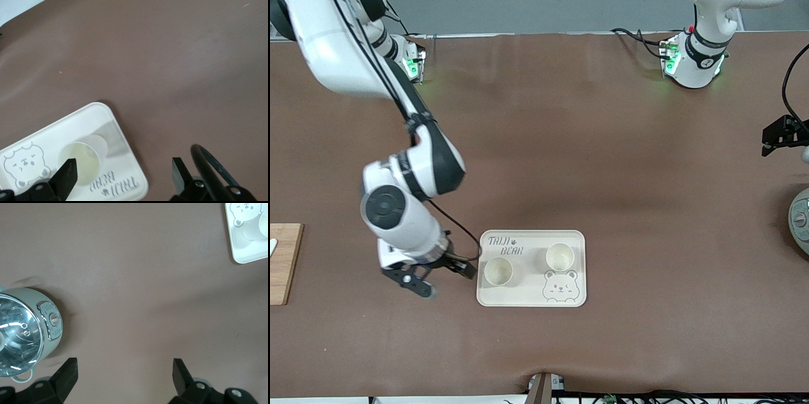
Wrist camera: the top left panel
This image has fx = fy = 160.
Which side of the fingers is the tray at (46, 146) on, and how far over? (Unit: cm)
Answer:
18.2 cm left.
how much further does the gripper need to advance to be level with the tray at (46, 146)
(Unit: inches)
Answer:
7.3 in.
